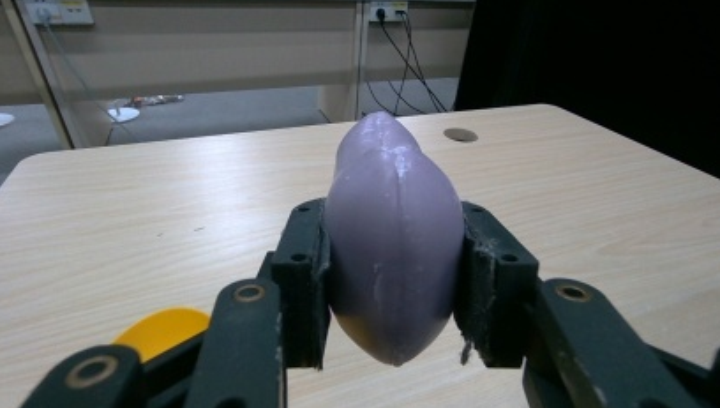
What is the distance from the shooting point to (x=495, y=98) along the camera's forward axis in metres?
1.729

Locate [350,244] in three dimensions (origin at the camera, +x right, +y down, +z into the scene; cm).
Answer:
(-0.2, 0.9, 8.3)

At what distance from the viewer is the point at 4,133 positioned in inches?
91.02

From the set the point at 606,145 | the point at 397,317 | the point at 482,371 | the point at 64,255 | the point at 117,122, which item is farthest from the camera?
the point at 117,122

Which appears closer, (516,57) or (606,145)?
(606,145)

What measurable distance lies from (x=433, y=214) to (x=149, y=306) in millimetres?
264

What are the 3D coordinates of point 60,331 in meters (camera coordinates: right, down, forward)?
(-0.199, 0.085, 0.251)

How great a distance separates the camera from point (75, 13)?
1.559 metres

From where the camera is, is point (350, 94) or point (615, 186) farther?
point (350, 94)

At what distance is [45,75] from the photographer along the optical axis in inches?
65.40

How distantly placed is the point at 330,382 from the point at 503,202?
0.279 m

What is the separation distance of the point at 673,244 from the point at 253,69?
1825mm

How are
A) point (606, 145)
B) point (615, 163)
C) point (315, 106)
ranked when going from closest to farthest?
point (615, 163)
point (606, 145)
point (315, 106)

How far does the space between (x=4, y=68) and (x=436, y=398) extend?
7.304 feet

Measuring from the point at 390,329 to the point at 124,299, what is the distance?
0.884 ft

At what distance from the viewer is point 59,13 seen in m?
1.545

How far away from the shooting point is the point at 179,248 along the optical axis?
1.074 ft

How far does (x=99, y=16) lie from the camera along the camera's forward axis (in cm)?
157.6

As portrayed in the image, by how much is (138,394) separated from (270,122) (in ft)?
8.688

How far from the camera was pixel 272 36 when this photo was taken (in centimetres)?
179.2

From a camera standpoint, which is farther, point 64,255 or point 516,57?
point 516,57

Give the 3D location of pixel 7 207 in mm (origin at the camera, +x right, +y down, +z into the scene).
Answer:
(-337, 3, 360)

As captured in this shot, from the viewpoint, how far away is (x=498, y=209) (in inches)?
16.07
